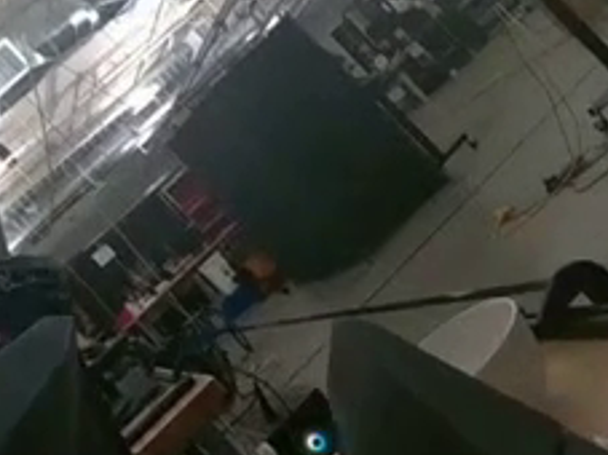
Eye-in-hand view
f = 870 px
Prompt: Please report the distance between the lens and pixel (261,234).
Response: 17.0 ft

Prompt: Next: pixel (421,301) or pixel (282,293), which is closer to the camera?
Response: pixel (421,301)

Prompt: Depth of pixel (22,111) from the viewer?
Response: 16.2 ft

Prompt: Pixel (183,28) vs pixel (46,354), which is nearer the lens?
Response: pixel (46,354)

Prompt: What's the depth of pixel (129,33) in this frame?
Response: 16.5 ft

